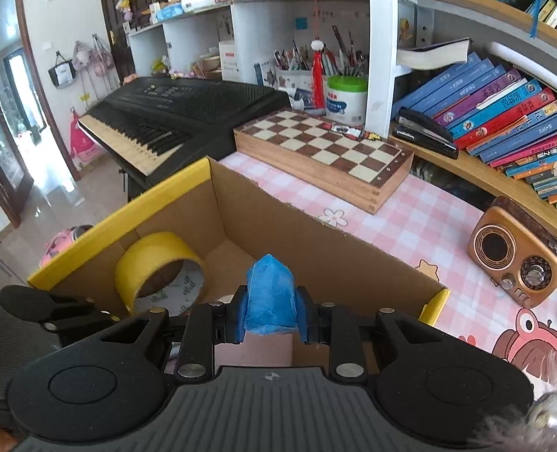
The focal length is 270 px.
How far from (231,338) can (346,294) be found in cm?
13.5

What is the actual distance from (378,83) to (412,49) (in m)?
0.092

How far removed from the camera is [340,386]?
51 mm

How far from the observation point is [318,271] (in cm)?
21.7

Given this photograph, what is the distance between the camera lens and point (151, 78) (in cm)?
87.9

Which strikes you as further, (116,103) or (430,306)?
(116,103)

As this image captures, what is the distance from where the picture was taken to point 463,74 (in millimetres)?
321

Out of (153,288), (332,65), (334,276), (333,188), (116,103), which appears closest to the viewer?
(334,276)

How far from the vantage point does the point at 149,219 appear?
229 mm

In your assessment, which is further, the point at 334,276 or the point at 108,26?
the point at 108,26

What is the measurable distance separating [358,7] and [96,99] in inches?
88.39

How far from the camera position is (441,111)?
1.271 feet

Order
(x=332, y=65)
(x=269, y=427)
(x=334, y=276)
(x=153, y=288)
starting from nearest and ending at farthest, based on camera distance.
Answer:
1. (x=269, y=427)
2. (x=334, y=276)
3. (x=153, y=288)
4. (x=332, y=65)

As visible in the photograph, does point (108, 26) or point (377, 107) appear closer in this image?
point (377, 107)

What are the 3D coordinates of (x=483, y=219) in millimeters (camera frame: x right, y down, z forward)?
(242, -8, 249)

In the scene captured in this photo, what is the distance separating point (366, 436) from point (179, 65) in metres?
1.099

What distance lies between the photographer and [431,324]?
12.3 centimetres

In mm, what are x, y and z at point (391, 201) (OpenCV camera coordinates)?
(167, -36, 369)

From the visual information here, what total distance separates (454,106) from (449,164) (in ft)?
0.363

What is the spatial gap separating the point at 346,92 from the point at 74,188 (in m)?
2.389

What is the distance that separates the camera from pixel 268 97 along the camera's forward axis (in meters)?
0.543

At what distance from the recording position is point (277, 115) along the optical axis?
1.631ft

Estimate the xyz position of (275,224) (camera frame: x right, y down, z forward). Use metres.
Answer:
(-0.002, -0.002, 0.227)
